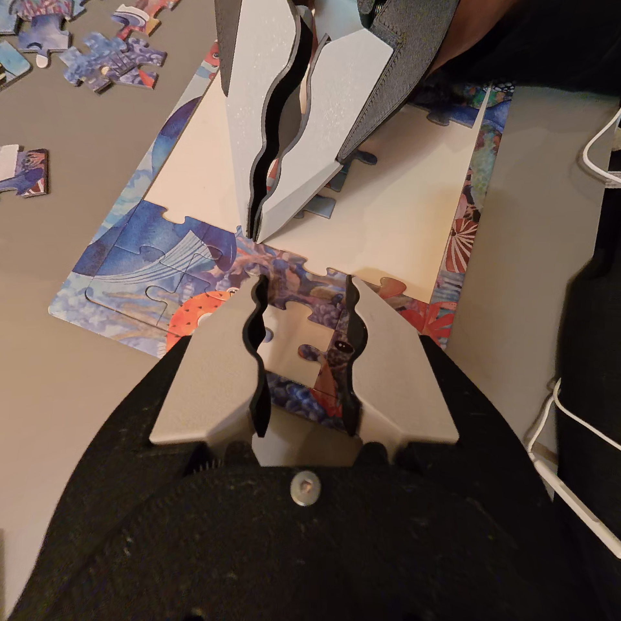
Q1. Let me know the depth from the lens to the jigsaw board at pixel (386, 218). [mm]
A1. 165

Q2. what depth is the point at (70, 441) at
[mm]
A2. 134

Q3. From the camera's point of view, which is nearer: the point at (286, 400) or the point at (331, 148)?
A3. point at (331, 148)

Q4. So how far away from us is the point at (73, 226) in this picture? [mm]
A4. 160

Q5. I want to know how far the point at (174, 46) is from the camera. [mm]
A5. 193

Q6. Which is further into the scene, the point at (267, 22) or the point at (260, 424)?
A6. point at (267, 22)

